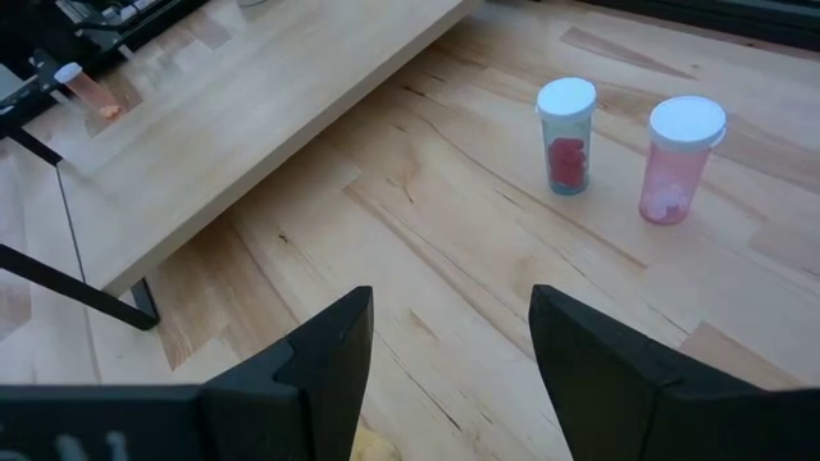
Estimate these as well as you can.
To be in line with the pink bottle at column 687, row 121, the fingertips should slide 10 cm to the right.
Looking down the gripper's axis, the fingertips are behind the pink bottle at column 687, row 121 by 8 cm.
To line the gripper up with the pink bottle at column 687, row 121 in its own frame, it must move 4 cm up.
